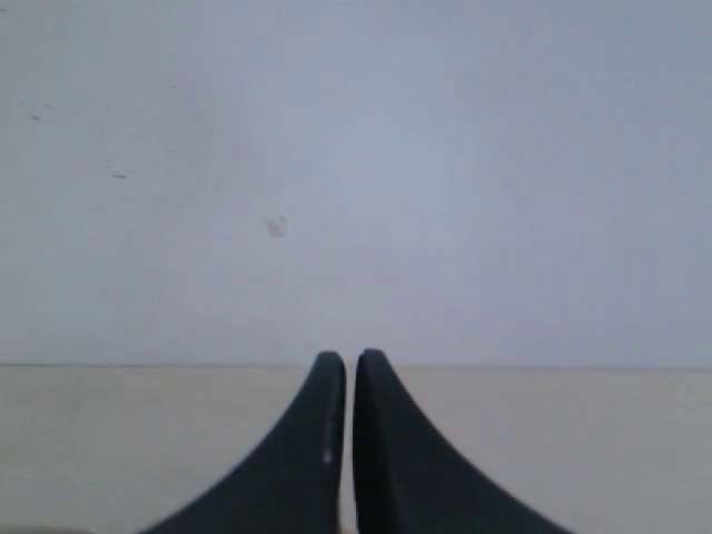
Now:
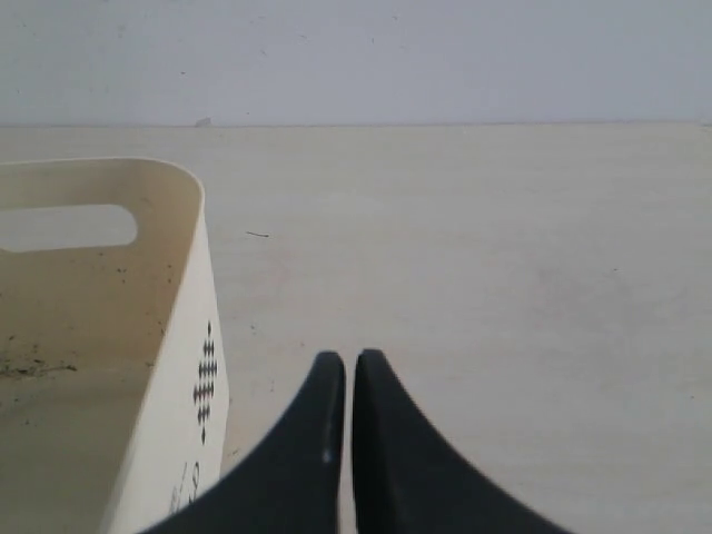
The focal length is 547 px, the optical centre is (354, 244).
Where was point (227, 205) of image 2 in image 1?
hidden
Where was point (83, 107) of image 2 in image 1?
[266, 354]
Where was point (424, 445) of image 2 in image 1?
on the gripper
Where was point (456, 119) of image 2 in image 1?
[587, 369]
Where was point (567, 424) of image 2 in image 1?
out of view
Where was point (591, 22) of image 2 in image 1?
[710, 299]
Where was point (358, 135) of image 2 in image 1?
[496, 384]
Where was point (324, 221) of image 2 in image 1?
hidden
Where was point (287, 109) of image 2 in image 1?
[431, 358]
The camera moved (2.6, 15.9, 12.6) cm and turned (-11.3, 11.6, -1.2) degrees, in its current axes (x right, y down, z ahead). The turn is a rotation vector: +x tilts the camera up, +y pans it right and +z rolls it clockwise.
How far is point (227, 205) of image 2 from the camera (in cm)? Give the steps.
In image 1: hidden, so can't triangulate
Depth by eye ≈ 49.8 cm
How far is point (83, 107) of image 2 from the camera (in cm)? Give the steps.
In image 1: (266, 354)
Lens distortion: small
Corrected for the turn = (266, 354) rotated by (11.3, -11.6, 1.2) degrees = (148, 244)
Parallax in y = 244 - 107 = 137 px
Pixels from centre = 244 - 244 = 0 px
Depth = (focal length · move down - pixels from centre · move ahead) / parallax = (547 · 15.9 - 0 · 12.6) / 137 = (8697.3 - 0) / 137 = 8697.3 / 137 = 63.5 cm
